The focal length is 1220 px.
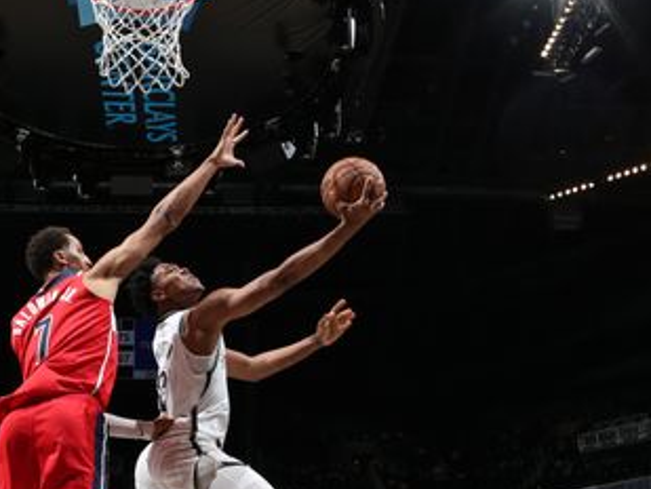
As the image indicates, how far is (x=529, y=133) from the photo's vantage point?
85.2 feet

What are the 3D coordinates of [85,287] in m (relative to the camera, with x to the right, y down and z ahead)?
(-0.97, 0.17, 4.85)

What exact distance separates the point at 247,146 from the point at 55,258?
8.16m

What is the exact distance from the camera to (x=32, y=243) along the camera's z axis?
206 inches

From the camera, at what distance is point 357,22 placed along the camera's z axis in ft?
36.9

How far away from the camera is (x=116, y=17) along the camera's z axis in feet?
36.7

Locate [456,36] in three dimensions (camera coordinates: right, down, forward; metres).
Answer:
(2.18, -3.54, 21.87)

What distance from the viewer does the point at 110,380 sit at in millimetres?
4794

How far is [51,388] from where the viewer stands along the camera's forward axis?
15.0 feet

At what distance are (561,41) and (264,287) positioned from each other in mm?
14687

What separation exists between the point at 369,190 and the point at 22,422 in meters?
1.83

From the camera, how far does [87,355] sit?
4708 millimetres

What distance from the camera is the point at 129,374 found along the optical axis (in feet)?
93.0

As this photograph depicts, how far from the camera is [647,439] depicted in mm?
32515

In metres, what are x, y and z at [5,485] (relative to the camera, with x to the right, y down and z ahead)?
(-1.22, 0.92, 4.51)
